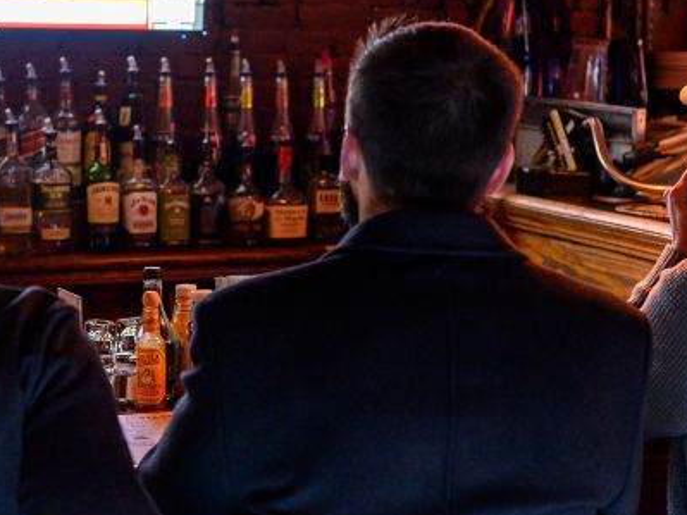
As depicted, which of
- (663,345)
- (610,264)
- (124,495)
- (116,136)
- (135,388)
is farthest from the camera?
(116,136)

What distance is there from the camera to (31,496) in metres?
1.29

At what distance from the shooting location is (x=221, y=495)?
1.46m

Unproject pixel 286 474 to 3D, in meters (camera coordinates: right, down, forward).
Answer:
(-0.06, 0.24, 1.42)

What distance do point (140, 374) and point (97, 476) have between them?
1072 mm

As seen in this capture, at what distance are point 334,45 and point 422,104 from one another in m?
3.05

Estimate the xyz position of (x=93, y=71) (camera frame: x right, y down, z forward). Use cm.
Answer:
(-84, -62, 420)

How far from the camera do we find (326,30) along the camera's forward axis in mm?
4498

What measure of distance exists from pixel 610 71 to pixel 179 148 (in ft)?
4.89

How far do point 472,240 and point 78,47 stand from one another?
2.94 metres

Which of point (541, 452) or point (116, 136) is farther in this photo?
point (116, 136)

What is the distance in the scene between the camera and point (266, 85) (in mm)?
4465

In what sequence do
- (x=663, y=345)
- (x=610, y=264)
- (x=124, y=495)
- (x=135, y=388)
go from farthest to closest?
(x=610, y=264) > (x=135, y=388) > (x=663, y=345) > (x=124, y=495)

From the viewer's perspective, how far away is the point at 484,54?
5.06ft

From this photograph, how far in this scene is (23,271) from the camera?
148 inches

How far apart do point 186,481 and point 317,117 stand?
9.30 feet

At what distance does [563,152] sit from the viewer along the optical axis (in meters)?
3.50

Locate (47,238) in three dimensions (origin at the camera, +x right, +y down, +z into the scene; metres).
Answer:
(-0.90, -0.06, 3.82)

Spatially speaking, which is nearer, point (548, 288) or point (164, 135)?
point (548, 288)

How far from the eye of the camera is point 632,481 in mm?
1559

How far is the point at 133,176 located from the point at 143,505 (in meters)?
2.72

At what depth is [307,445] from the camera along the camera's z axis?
1416 millimetres

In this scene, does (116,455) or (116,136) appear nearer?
(116,455)
